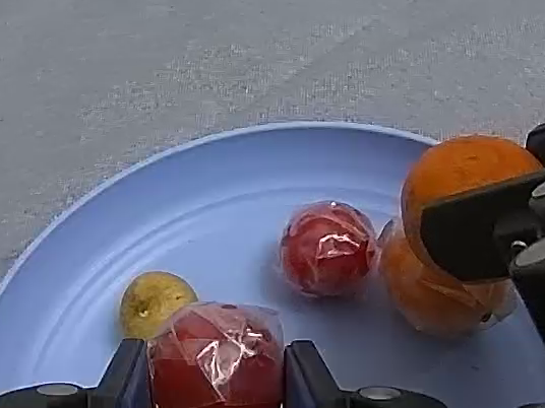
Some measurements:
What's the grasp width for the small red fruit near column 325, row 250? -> 2.5 centimetres
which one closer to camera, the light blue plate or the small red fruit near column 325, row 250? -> The small red fruit
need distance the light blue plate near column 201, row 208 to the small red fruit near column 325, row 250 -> 4.9 centimetres
